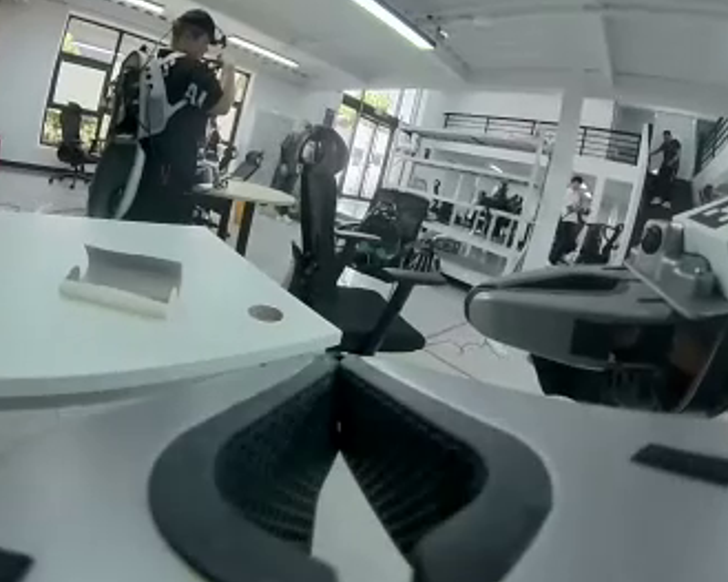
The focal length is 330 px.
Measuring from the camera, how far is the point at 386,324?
121.0 centimetres

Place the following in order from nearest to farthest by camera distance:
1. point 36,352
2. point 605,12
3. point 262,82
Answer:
point 36,352, point 605,12, point 262,82

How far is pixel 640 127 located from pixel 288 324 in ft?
25.877

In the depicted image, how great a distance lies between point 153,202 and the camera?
1424mm

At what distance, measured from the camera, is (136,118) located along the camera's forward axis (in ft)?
3.948

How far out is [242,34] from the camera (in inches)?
135.73

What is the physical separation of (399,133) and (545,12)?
2.498 meters

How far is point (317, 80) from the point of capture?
434.1 centimetres

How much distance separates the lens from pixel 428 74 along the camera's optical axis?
4021 millimetres

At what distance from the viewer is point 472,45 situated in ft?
10.347

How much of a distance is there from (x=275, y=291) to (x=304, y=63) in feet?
15.407

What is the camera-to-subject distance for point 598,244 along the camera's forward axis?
5.771 m

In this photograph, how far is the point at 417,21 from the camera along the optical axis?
109.66 inches

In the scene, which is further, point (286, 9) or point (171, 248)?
point (286, 9)

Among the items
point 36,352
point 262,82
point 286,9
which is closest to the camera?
point 36,352

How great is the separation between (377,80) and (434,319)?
3540 mm

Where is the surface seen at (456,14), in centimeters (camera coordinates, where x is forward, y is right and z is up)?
(254.5, 102.3, 268.9)

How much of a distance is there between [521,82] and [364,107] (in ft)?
7.073

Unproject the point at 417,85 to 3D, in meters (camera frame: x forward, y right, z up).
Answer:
(4.091, 0.818, 2.860)

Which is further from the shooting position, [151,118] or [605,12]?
[605,12]

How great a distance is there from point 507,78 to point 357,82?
7.092 ft

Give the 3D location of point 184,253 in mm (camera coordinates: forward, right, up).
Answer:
(680, -397, 69)

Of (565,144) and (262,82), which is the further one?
(262,82)
